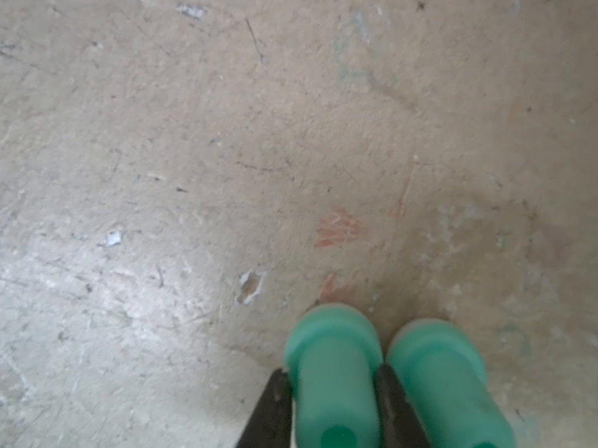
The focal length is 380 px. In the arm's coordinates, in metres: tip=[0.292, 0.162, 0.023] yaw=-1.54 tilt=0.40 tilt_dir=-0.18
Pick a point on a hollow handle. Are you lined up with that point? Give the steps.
Hollow handle: pixel (332, 413)
Spot straight below the gripper: (331, 388)
Offset right in the image ≈ -0.002 m
Offset up in the image ≈ 0.007 m, ignoring height (the point only appears below the landing spot because of the viewpoint)
Image right, in the arm's axes = (cos(yaw), sin(yaw)) = (cos(-1.54), sin(-1.54)) = (0.031, -1.000)
Image up, in the arm's axes = (-sin(yaw), cos(yaw)) = (1.000, 0.031)
Move = offset right · image right + offset up · image up = -0.002 · (0.031, -1.000) + 0.007 · (1.000, 0.031) = (0.007, 0.002) m
Goal = tip + move = (0.292, 0.162) + (0.007, 0.002) = (0.299, 0.164) m
Length of the move = √(0.007² + 0.002²) = 0.007 m
Lined up (within 0.02 m)? 0.007 < 0.02, so yes
